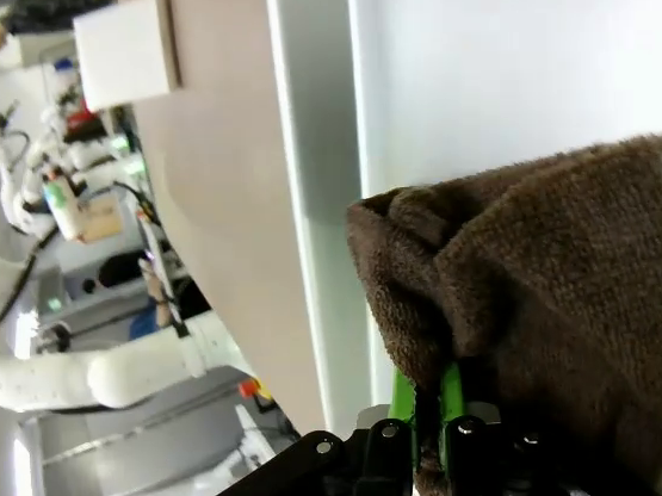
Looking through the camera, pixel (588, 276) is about 8.2 cm away.
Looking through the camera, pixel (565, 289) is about 8.5 cm away.
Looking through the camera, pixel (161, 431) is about 332.4 cm away.
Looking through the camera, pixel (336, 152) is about 17.1 cm away.
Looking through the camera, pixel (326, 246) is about 18.9 cm away.
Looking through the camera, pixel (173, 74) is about 38.4 cm away.
